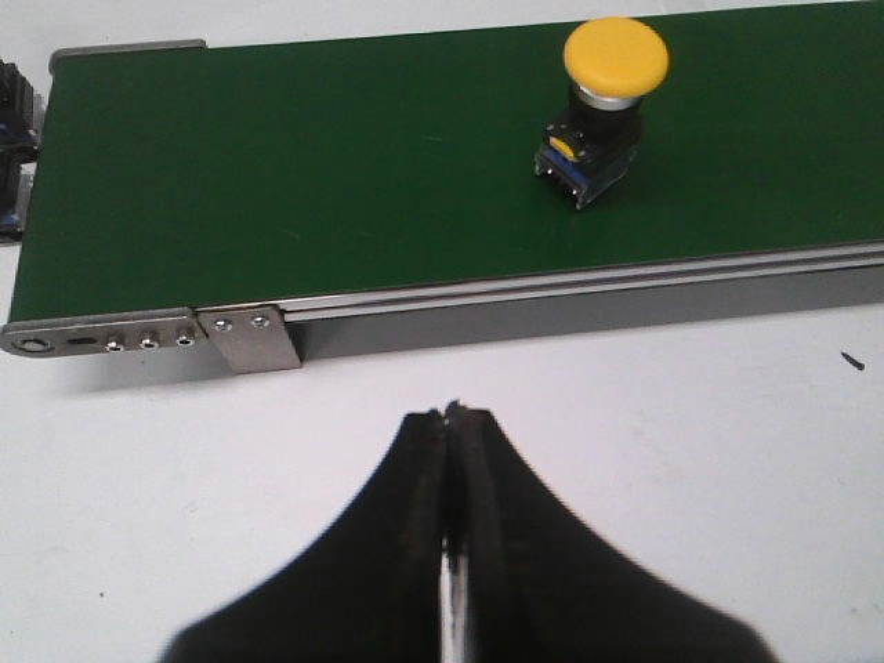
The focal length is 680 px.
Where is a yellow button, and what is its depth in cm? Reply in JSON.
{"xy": [615, 55], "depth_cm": 26.0}
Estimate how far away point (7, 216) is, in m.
0.363
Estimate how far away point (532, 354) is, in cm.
36.0
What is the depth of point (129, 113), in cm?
33.5
